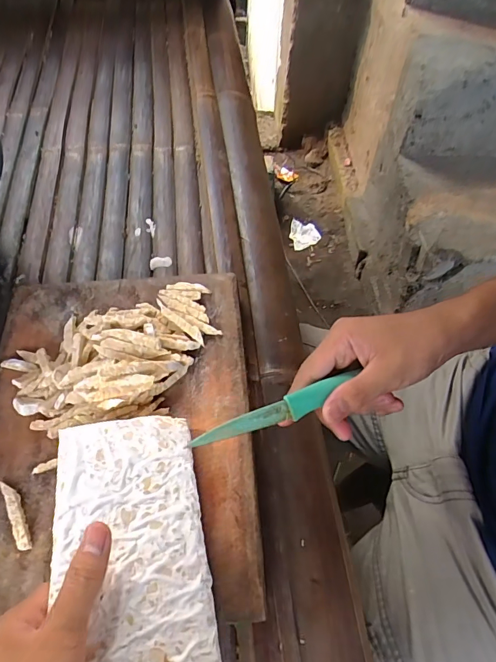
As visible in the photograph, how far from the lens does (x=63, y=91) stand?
65.5 cm

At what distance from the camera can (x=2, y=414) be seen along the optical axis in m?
0.347

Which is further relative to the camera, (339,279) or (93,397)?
(339,279)

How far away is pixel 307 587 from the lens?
1.054 ft

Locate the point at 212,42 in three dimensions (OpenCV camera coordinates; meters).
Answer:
(-0.064, -0.523, 0.759)

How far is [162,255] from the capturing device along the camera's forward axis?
0.485 m

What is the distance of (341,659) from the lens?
29.8 cm

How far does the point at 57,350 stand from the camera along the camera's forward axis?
0.390m

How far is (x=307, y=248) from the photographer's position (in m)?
1.339

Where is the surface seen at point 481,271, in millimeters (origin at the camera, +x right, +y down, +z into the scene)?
(515, -130, 921)

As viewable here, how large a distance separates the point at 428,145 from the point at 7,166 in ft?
2.950

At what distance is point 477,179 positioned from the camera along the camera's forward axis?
978 mm

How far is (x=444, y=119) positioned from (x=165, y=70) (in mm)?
637

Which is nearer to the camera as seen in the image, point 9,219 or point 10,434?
point 10,434

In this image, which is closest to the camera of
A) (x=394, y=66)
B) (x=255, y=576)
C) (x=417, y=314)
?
(x=255, y=576)

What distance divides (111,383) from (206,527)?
5.14 inches

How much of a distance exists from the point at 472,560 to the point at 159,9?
0.961 meters

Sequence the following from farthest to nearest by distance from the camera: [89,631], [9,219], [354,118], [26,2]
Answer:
[354,118] → [26,2] → [9,219] → [89,631]

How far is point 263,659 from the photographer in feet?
0.951

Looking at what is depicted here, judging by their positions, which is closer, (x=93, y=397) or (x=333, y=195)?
(x=93, y=397)

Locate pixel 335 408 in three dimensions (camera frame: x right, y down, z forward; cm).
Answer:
(6.1, 5.4, 29.2)

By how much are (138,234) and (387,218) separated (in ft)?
2.602

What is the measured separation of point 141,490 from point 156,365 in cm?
10.2
